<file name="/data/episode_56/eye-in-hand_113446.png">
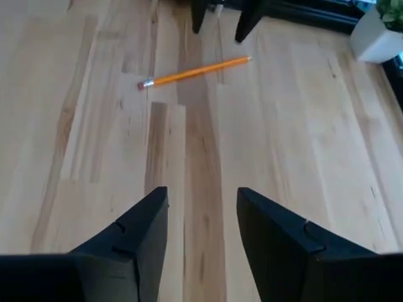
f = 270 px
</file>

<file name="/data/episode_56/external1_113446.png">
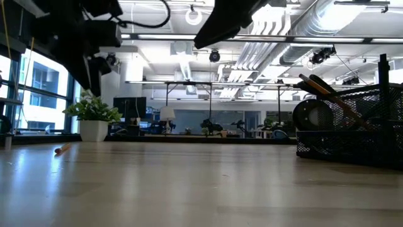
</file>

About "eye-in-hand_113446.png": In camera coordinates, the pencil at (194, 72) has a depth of 385 mm.
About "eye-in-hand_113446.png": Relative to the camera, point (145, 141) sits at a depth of 318 mm.
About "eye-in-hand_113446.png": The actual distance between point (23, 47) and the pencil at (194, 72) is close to 224 mm.
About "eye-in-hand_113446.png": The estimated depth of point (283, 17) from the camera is 507 mm.
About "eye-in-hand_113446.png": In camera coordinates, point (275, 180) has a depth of 345 mm.
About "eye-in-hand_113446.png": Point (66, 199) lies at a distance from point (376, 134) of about 442 mm.
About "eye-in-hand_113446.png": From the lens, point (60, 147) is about 285 mm away.
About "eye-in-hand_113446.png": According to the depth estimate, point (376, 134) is 435 mm from the camera.
